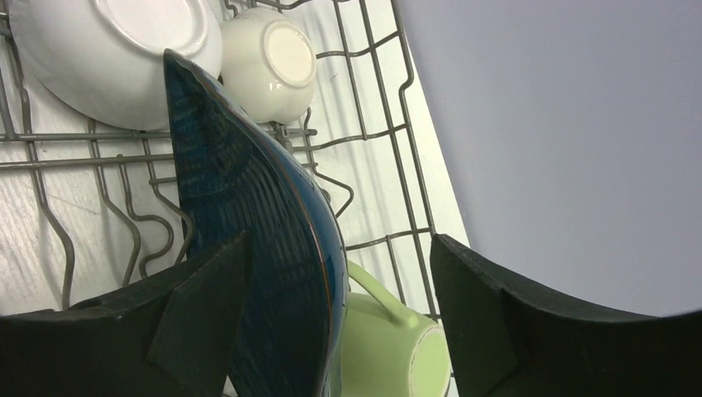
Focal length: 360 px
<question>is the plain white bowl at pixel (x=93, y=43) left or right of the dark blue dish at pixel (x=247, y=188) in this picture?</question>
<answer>left</answer>
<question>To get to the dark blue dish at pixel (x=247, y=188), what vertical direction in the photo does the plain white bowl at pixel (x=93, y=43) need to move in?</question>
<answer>down</answer>
